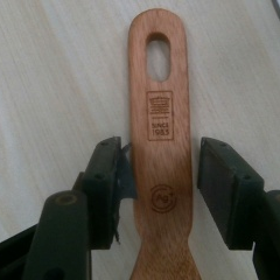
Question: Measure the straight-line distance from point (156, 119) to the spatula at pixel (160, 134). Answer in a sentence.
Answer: The estimated distance from the spatula at pixel (160, 134) to point (156, 119) is 0.6 centimeters.

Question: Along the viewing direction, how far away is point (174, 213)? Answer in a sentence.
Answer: The depth at point (174, 213) is 10.5 centimeters.

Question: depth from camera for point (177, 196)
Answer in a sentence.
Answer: The depth at point (177, 196) is 10.4 centimeters.

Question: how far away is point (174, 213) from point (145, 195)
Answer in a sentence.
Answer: Point (145, 195) and point (174, 213) sit about 1.4 centimeters from each other.

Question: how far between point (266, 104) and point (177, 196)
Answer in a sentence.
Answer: Point (177, 196) lies at a distance from point (266, 104) of about 5.7 centimeters.

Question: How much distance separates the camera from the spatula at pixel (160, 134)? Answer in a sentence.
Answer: In this image, the depth of the spatula at pixel (160, 134) is roughly 10.4 centimeters.

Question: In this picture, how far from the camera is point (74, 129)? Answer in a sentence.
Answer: Along the camera's viewing axis, point (74, 129) is 11.4 centimeters out.

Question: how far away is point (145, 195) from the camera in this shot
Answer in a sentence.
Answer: Measured from the camera, point (145, 195) is 10.4 centimeters away.

